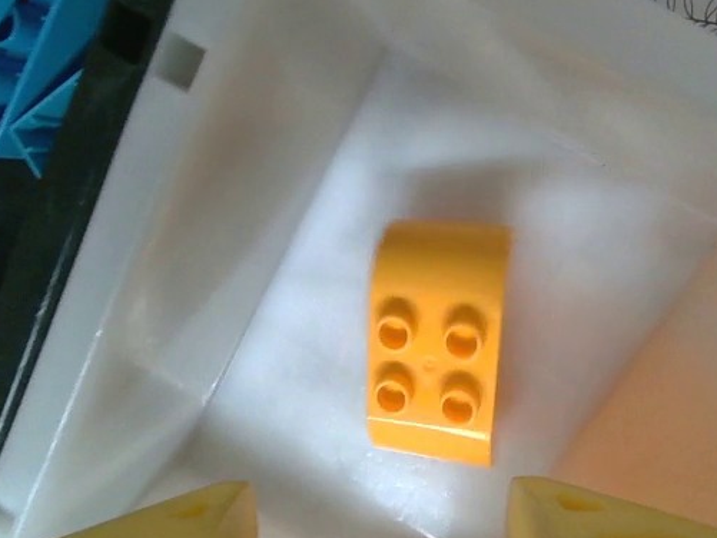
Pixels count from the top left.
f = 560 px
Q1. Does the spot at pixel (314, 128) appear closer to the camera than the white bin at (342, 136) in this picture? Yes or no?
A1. yes

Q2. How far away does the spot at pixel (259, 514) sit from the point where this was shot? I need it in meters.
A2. 0.180

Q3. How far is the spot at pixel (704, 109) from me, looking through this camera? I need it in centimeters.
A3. 7.8

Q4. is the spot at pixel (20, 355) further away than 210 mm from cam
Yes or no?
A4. no

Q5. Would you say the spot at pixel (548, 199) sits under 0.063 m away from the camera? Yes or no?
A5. no

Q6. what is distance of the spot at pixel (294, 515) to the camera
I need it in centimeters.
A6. 17.8

